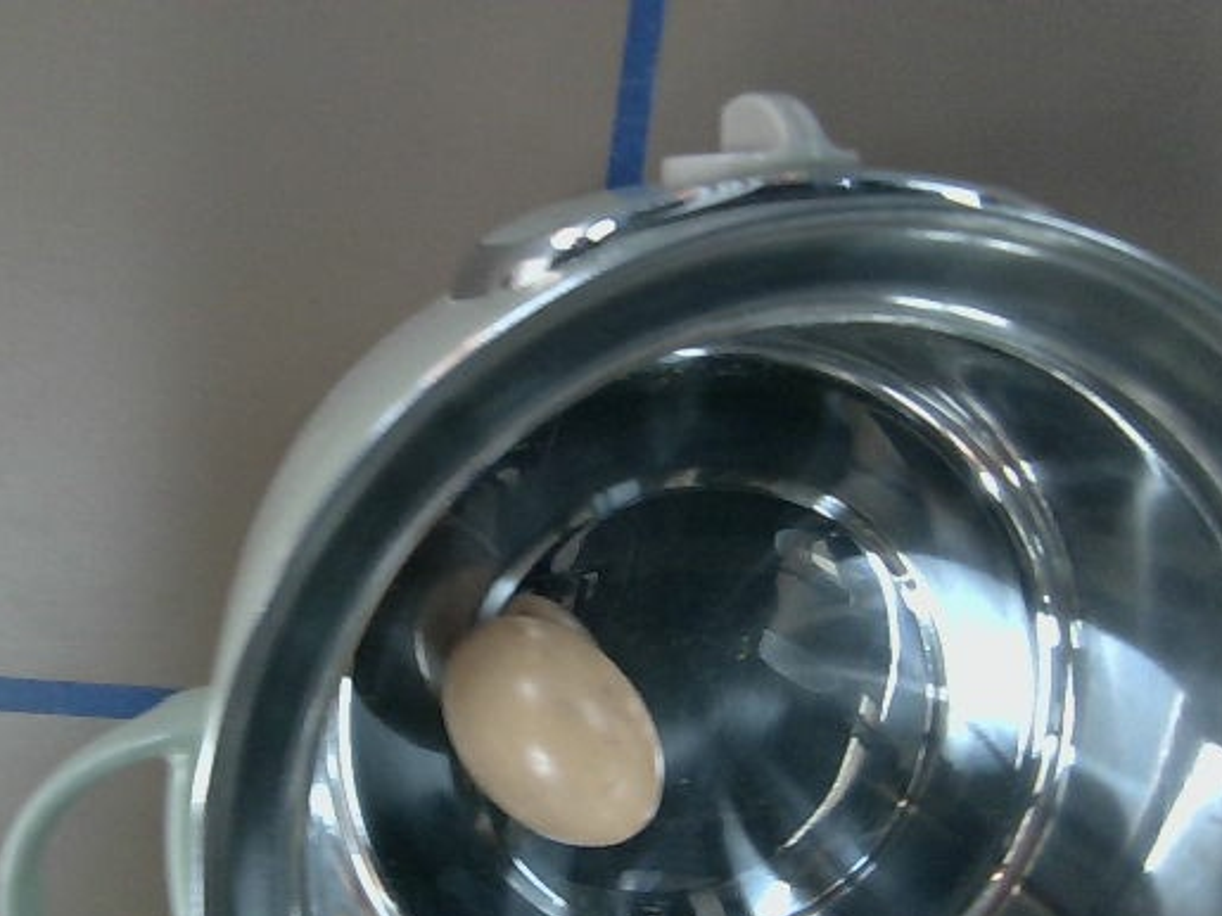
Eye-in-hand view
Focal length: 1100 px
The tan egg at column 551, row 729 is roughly 1.6 in across.
